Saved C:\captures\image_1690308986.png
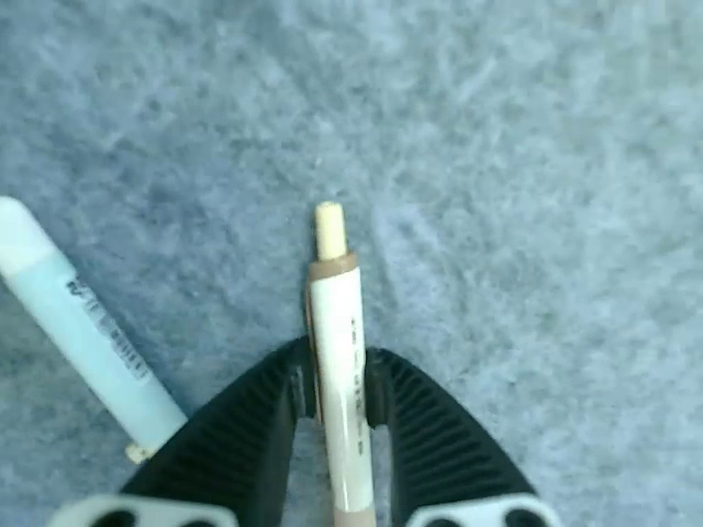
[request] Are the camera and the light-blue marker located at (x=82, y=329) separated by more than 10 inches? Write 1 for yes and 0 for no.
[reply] 0
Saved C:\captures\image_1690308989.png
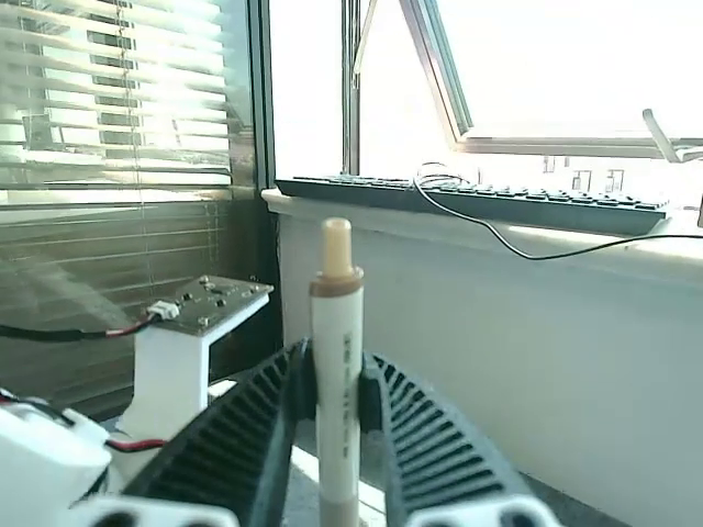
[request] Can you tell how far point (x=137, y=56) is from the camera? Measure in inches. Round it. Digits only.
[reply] 24
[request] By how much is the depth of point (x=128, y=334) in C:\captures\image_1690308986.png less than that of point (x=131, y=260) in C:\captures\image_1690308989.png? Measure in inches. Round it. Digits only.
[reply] 21
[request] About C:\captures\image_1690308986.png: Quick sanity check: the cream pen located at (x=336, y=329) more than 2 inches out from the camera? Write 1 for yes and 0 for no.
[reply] 1
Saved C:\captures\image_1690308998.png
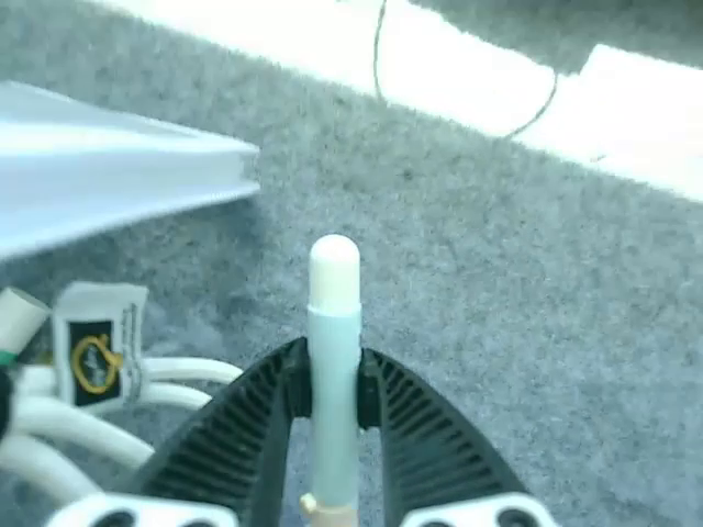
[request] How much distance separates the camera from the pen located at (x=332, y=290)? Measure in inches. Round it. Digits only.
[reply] 5
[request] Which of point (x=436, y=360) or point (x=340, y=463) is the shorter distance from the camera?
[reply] point (x=340, y=463)
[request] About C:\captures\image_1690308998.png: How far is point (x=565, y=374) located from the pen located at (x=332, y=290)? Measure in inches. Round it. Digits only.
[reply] 6
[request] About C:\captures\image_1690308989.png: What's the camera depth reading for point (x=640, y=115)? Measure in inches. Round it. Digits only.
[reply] 28
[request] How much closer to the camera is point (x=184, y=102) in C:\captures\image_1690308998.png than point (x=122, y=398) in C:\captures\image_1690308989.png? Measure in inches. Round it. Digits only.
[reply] 17
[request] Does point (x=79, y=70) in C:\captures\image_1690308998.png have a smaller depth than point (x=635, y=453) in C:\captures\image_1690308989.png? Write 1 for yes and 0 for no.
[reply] 1
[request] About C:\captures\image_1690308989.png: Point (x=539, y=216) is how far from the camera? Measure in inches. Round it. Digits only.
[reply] 17
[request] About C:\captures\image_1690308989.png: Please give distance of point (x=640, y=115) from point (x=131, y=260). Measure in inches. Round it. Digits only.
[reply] 29
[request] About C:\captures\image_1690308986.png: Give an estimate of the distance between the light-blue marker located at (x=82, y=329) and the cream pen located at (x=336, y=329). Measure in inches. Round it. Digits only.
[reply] 2
